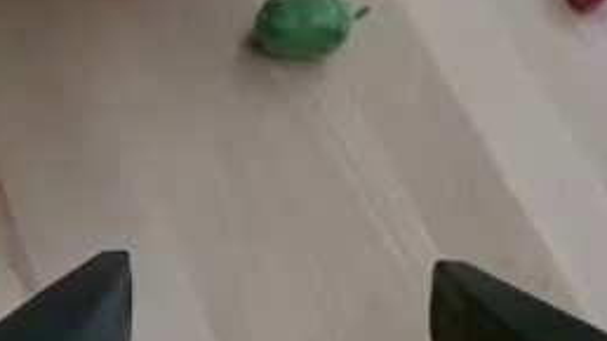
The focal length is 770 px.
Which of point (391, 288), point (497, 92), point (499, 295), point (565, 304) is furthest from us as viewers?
point (497, 92)

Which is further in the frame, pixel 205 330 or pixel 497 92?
pixel 497 92

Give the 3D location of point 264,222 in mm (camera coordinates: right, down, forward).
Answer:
(-14, 18, 263)

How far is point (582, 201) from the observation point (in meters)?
0.33

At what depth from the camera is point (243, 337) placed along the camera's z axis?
24.0 centimetres

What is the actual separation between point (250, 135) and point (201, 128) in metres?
0.02

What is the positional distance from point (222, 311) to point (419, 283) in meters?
0.07

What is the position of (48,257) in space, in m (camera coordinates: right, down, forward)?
(-0.078, 0.027, 0.226)

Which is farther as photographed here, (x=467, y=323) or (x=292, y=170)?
(x=292, y=170)

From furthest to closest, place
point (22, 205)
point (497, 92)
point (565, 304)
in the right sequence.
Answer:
point (497, 92)
point (565, 304)
point (22, 205)

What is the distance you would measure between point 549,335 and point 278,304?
0.17 m

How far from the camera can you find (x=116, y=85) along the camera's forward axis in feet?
0.87

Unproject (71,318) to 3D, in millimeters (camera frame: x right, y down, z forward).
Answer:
(-25, 16, 80)

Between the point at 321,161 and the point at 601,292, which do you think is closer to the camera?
the point at 321,161

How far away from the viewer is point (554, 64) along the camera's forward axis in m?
0.36

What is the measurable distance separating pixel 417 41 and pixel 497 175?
0.07 metres

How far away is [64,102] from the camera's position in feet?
0.83

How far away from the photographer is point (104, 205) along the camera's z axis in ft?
0.79

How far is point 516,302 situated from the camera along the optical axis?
0.09 m

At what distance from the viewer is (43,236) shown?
0.23m

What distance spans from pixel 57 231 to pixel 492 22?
0.23 m

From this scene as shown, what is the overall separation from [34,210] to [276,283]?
82mm

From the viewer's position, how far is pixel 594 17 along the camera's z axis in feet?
1.29
